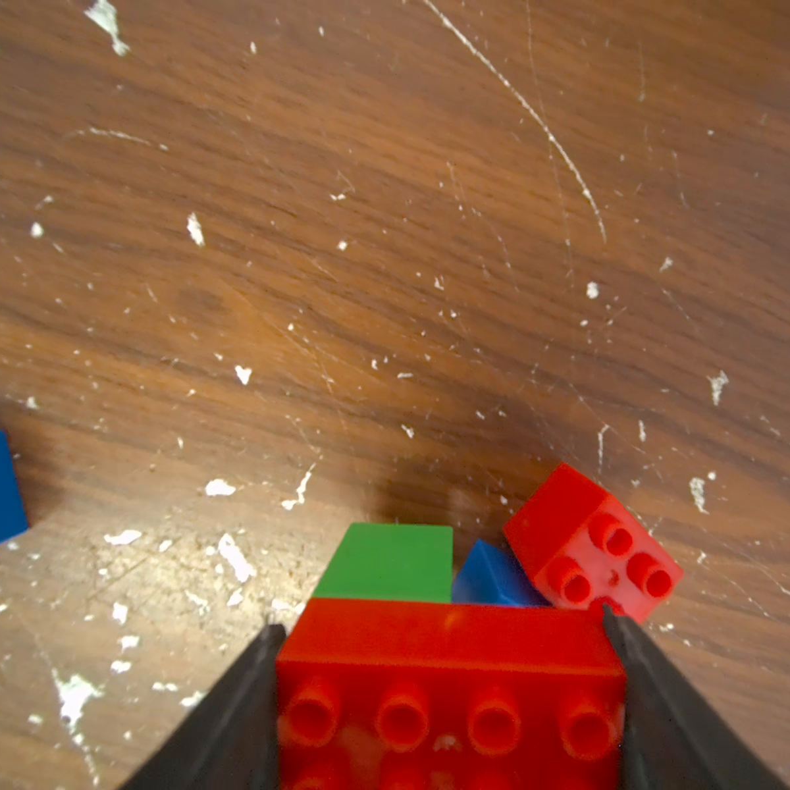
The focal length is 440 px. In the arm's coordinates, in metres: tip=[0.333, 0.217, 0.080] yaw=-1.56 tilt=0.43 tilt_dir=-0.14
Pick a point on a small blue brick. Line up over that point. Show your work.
Small blue brick: at (494, 582)
Where the gripper would land: (436, 651)
Gap right in the image ≈ 0.018 m
Gap up in the image ≈ 0.001 m
Image right, in the arm's axes = (cos(yaw), sin(yaw)) = (cos(-1.56), sin(-1.56)) = (0.011, -1.000)
Image up, in the arm's axes = (-sin(yaw), cos(yaw)) = (1.000, 0.011)
Move = gap right * image right + gap up * image up = 0.018 * (0.011, -1.000) + 0.001 * (1.000, 0.011) = (0.001, -0.018) m
Target = tip + move = (0.333, 0.217) + (0.001, -0.018) = (0.334, 0.199) m
Distance to move = sqrt(0.001^2 + (-0.018)^2) = 0.018 m
Lined up before the move (within 0.02 m)? 0.018 < 0.02, so yes
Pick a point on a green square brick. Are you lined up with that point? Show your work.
Green square brick: at (393, 561)
Where the gripper would land: (436, 651)
Gap right in the image ≈ -0.010 m
Gap up in the image ≈ 0.011 m
Image right, in the arm's axes = (cos(yaw), sin(yaw)) = (cos(-1.56), sin(-1.56)) = (0.011, -1.000)
Image up, in the arm's axes = (-sin(yaw), cos(yaw)) = (1.000, 0.011)
Move = gap right * image right + gap up * image up = -0.010 * (0.011, -1.000) + 0.011 * (1.000, 0.011) = (0.011, 0.010) m
Target = tip + move = (0.333, 0.217) + (0.011, 0.010) = (0.344, 0.227) m
Distance to move = sqrt(0.011^2 + 0.010^2) = 0.015 m
Lined up (within 0.02 m)? 0.015 < 0.02, so yes
